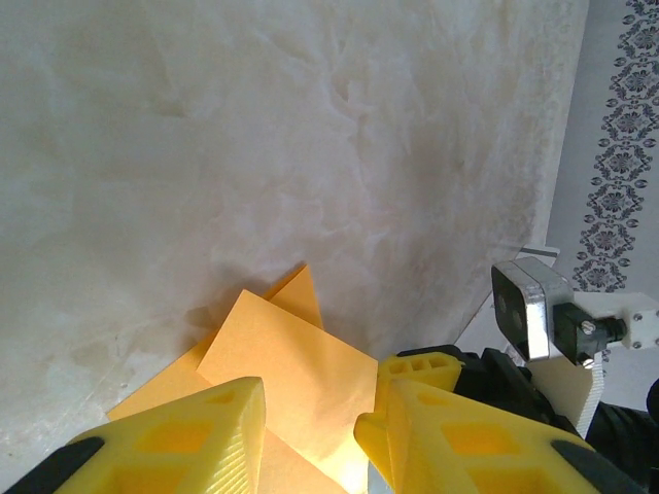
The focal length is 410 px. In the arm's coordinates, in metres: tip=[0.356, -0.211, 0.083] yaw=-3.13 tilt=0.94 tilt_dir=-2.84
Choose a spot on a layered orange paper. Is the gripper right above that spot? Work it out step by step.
Layered orange paper: pixel (271, 339)
Spot straight below the gripper: (164, 325)
Gap right in the picture ≈ 0.039 m
Gap up in the picture ≈ -0.016 m
Picture right, in the arm's axes = (cos(yaw), sin(yaw)) = (cos(-3.13), sin(-3.13)) = (-1.000, -0.012)
Picture up, in the arm's axes = (-sin(yaw), cos(yaw)) = (0.012, -1.000)
Move = gap right × picture right + gap up × picture up = 0.039 × (-1.000, -0.012) + (-0.016) × (0.012, -1.000) = (-0.039, 0.016) m
Goal = tip + move = (0.356, -0.211) + (-0.039, 0.016) = (0.317, -0.195) m
Length of the move = √((-0.039)² + 0.016²) = 0.042 m
Lined up (within 0.02 m)? 0.042 ≥ 0.02, so no
